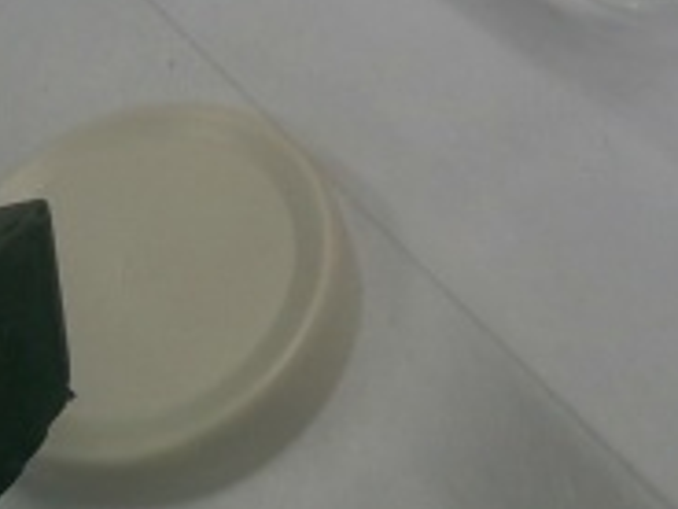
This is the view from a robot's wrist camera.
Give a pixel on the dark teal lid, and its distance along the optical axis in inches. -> I can't find the dark teal lid in this picture.
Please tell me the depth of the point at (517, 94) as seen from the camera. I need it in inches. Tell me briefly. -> The depth of the point at (517, 94) is 7.6 in.
